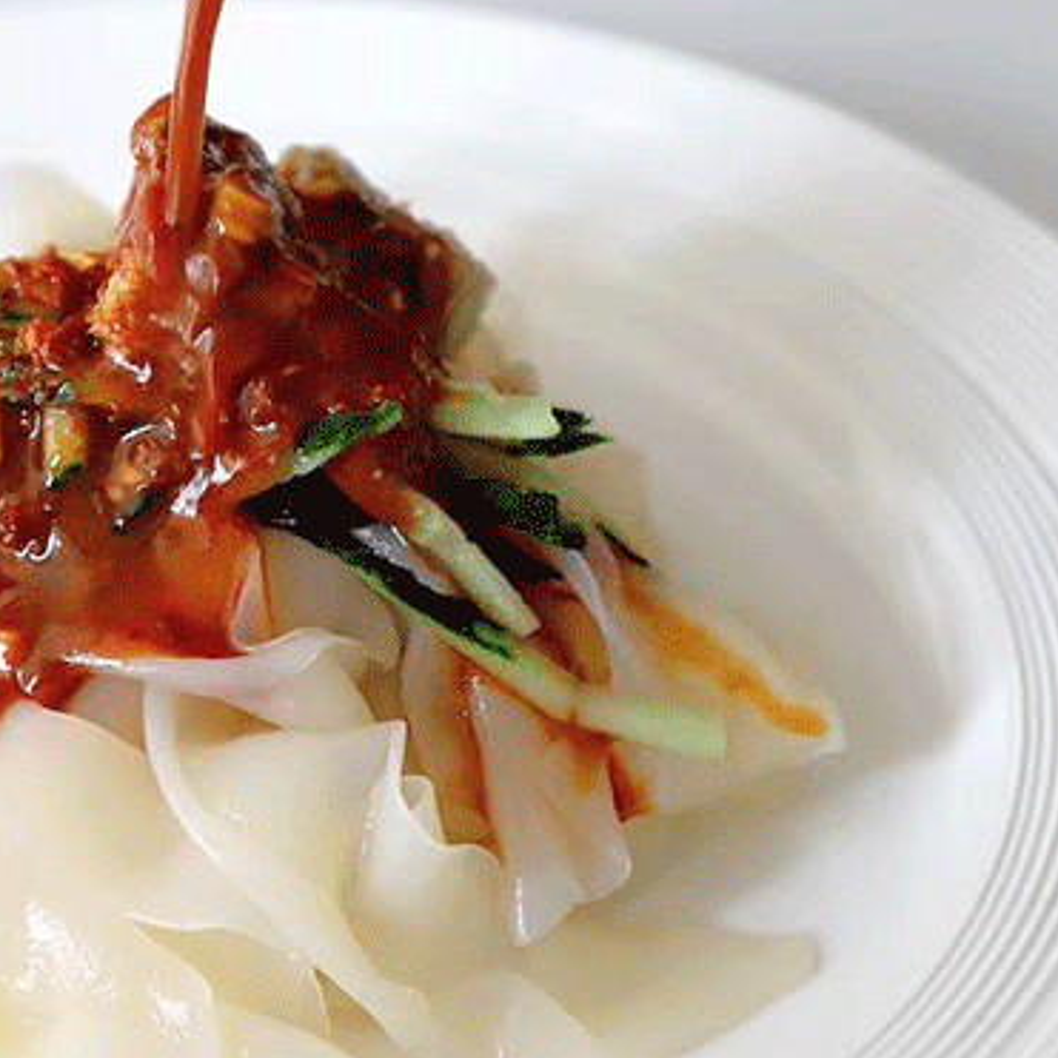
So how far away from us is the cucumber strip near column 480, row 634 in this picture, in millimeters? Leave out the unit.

521

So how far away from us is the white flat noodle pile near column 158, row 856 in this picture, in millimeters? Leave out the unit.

525

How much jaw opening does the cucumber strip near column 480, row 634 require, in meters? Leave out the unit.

0.005

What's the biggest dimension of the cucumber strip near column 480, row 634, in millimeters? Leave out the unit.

60

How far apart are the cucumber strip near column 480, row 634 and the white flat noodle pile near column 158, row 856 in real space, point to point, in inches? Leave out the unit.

1.8

